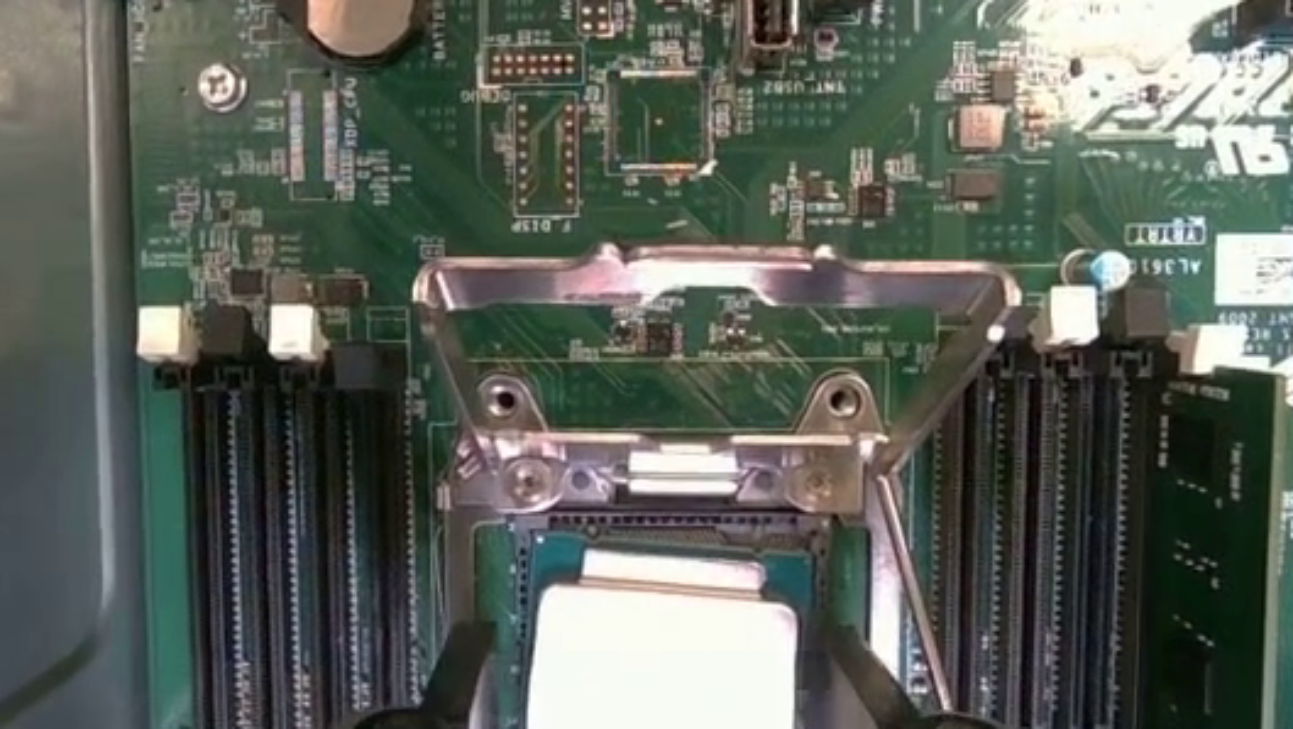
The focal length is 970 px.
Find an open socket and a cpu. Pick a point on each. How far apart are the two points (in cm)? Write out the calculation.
Open socket: at (526, 612), depth ≈ 15.8 cm
Cpu: at (658, 720), depth ≈ 15.6 cm
Offset in the image plane ≈ 2.7 cm
Depth offset = 15.8 − 15.6 = 0.2 cm
Straight-line distance = √(offset in the image plane² + depth offset²) = √(2.7² + 0.2²) = 2.7 cm
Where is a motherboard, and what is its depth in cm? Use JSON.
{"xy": [534, 45], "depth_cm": 15.8}
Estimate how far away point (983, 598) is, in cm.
15.7
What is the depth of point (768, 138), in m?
0.157
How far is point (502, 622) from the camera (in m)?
0.163
